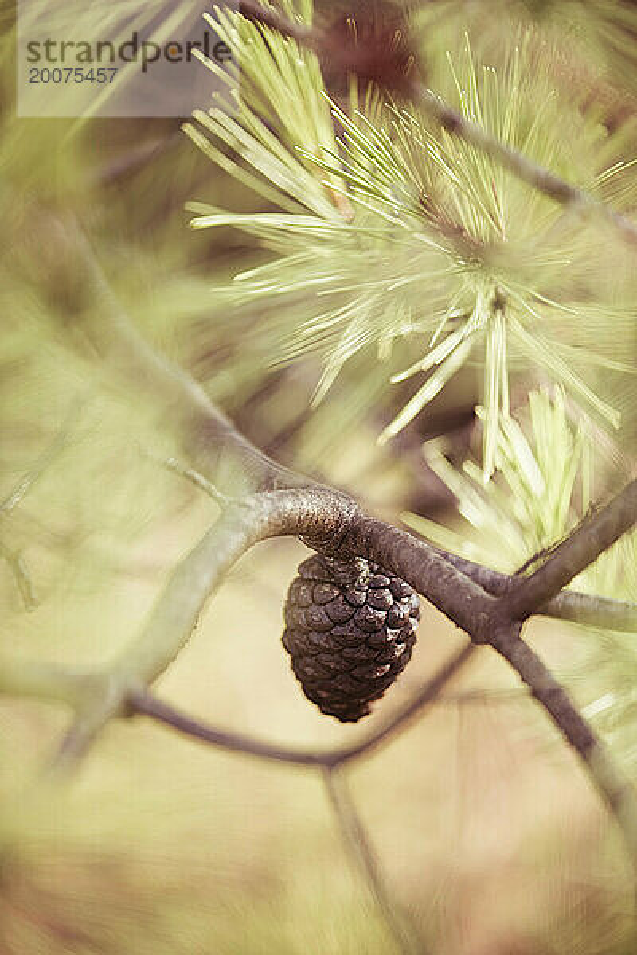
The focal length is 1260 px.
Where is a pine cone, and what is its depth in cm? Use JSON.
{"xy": [347, 632], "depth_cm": 40.5}
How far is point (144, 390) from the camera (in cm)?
45.1
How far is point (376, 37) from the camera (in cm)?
36.0
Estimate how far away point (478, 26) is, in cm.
39.4
